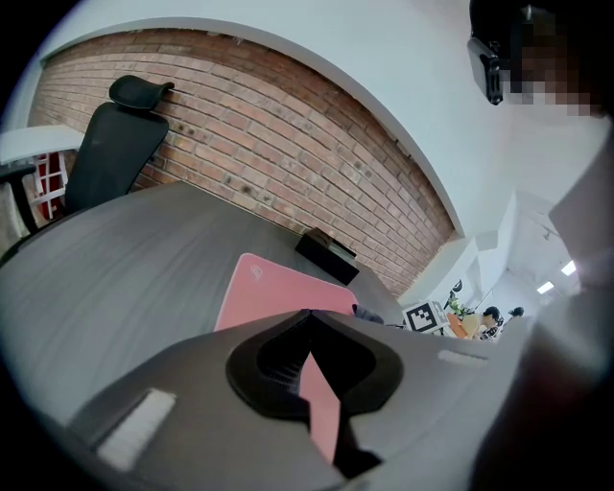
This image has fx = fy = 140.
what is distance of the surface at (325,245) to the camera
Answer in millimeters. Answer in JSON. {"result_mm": 531}
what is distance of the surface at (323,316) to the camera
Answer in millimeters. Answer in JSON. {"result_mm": 92}
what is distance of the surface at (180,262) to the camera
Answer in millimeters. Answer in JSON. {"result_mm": 224}
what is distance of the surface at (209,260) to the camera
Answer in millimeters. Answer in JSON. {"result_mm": 276}
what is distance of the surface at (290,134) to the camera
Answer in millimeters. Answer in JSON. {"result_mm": 511}
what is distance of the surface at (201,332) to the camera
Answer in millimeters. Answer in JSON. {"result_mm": 157}
